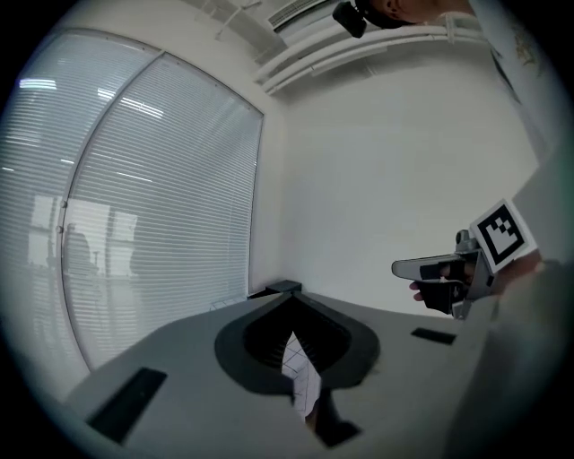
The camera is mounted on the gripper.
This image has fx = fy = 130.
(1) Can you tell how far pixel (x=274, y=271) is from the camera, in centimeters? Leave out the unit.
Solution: 111.2
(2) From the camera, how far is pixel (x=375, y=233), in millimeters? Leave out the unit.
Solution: 741
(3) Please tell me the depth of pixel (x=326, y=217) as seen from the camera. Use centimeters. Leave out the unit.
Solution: 94.0
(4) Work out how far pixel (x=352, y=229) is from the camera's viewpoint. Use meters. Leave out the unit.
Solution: 0.832
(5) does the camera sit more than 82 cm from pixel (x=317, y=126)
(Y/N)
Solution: Y
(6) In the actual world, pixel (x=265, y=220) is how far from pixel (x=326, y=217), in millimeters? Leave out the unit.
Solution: 475
